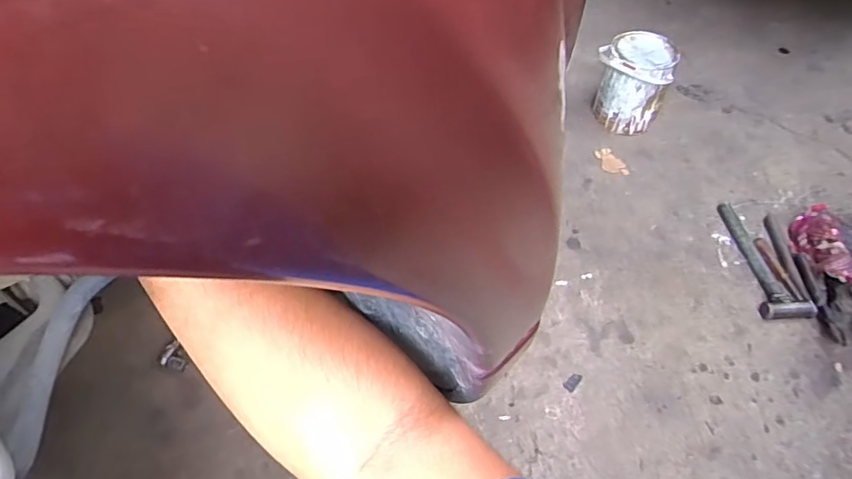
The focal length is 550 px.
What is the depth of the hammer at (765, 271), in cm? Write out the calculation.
Edge pixels: (727, 203), (786, 319)
Actual size across the line of sight ≈ 27.0 cm
Size in pixels = √((786 − 727)² + (319 − 203)²) = 130 px
Depth = focal length × actual size / size in pixels = 550 × 27.0 / 130 = 114.2 cm
